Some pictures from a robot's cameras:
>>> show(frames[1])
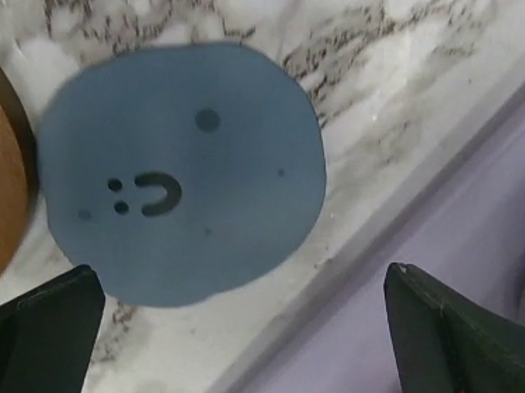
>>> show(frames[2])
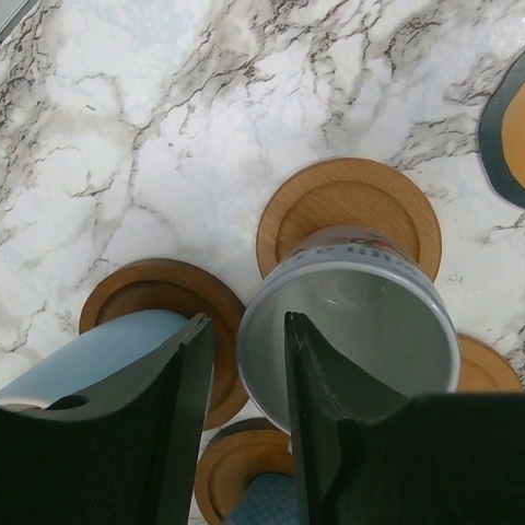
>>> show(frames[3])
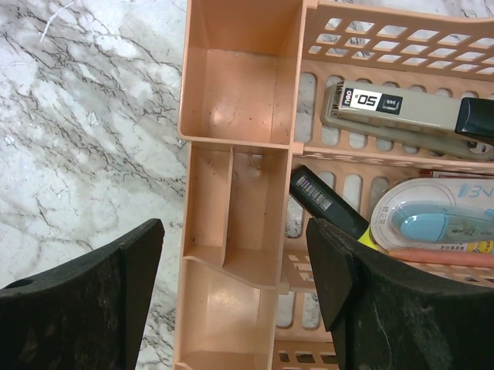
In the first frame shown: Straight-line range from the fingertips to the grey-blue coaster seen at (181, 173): 0.036 metres.
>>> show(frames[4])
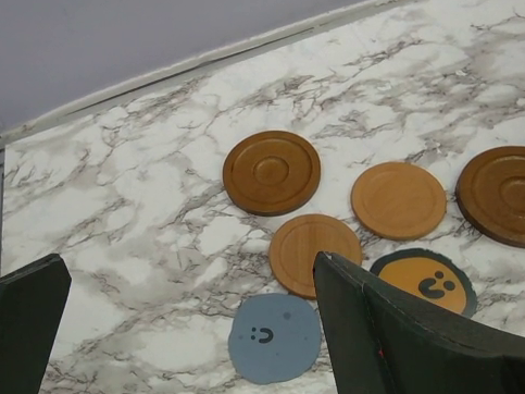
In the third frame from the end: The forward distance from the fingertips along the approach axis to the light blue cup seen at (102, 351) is 0.006 metres.
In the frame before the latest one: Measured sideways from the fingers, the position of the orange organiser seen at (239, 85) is 0.002 metres to the right.
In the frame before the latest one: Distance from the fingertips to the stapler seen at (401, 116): 0.147 metres.
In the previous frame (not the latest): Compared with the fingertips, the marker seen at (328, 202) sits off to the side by 0.072 metres to the right.
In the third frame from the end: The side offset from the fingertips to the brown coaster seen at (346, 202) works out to 0.046 metres to the right.
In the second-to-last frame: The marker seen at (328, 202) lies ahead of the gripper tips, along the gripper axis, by 0.063 metres.
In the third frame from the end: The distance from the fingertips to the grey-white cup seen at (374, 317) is 0.074 metres.
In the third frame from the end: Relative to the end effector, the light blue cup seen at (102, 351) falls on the left.
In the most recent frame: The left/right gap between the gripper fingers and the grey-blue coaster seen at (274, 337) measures 0.067 metres to the right.
